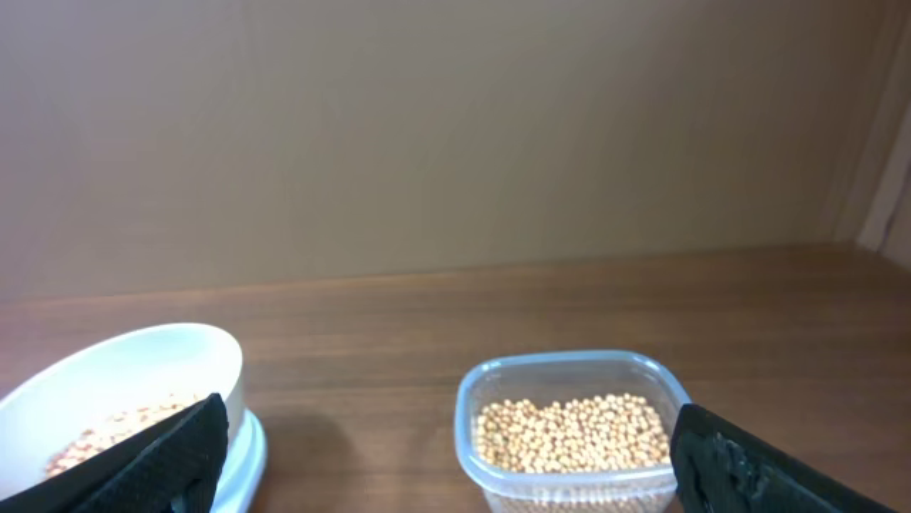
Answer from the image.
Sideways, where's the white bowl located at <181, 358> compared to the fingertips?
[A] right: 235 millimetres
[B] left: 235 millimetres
[B]
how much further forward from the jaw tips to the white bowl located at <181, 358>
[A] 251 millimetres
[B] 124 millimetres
[A]
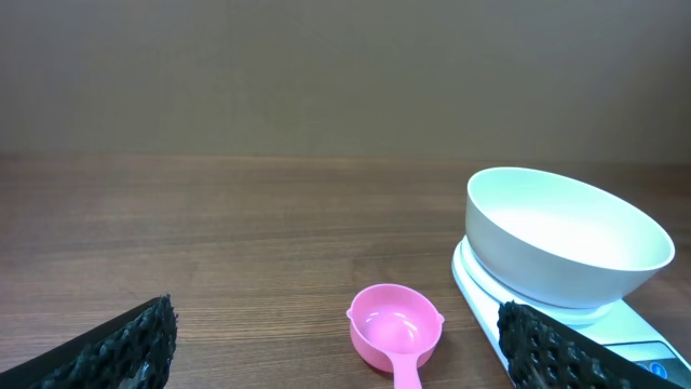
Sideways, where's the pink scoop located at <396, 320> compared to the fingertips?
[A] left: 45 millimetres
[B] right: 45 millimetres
[B]
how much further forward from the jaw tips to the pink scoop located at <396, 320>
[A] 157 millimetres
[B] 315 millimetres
[A]
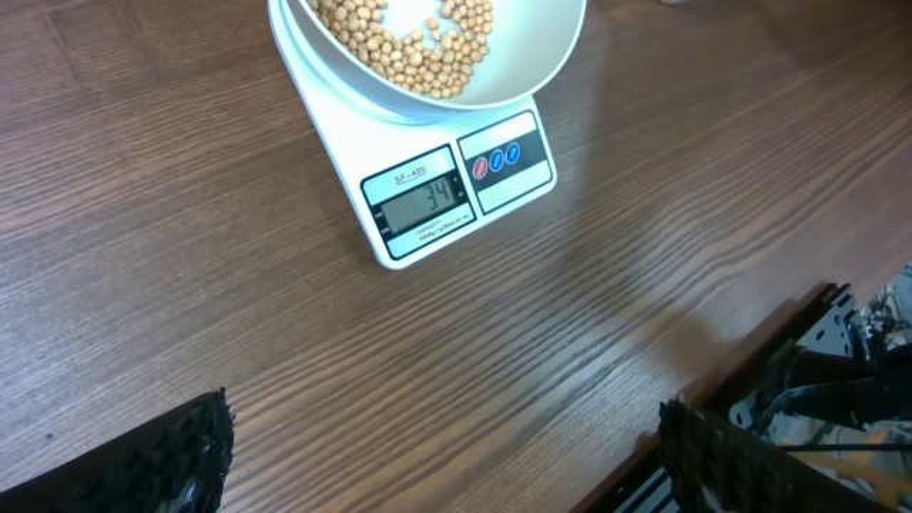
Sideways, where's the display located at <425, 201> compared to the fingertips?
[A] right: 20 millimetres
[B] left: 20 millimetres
[B]
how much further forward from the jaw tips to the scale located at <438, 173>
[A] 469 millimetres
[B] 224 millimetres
[B]
